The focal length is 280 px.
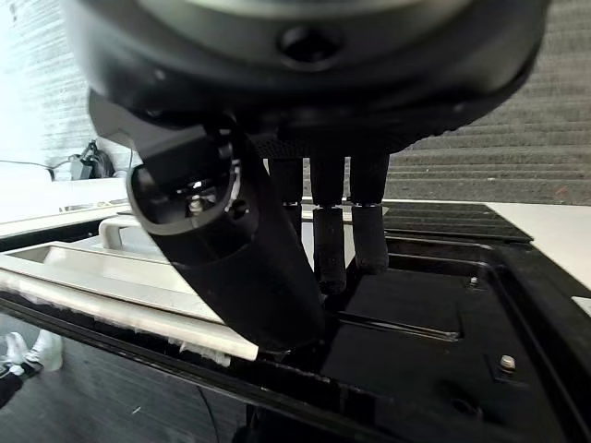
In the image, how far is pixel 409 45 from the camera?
0.044 meters

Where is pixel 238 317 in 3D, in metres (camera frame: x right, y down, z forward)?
(-0.016, 0.025, 0.080)

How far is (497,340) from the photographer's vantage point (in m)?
0.131

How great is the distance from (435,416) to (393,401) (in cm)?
1.3

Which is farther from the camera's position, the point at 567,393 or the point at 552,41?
the point at 552,41

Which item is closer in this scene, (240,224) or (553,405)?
(240,224)

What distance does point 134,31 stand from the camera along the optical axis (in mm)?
43

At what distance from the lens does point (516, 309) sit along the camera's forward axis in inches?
6.11

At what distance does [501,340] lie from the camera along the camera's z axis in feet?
0.427

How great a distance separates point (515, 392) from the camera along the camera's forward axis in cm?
10.1

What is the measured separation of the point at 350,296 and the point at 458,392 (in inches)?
2.90

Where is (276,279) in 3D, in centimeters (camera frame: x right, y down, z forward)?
(-0.5, 1.3, 7.6)

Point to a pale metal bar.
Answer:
(121, 277)

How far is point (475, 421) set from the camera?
0.089 m

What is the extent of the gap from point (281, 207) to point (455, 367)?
0.325ft

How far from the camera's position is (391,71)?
4.6 cm
